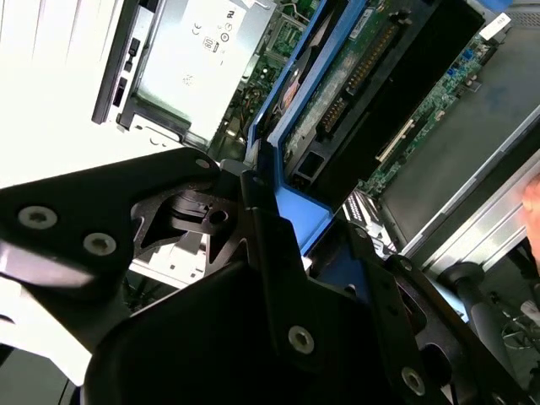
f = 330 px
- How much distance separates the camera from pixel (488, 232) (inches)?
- 21.5 inches
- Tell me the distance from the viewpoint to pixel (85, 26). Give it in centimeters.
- 40.9 centimeters
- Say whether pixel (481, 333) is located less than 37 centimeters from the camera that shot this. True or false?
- false
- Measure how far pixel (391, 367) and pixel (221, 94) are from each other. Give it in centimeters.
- 26.3 centimeters
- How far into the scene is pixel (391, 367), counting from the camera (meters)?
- 0.071 meters
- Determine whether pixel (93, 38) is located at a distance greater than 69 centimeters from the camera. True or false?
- false
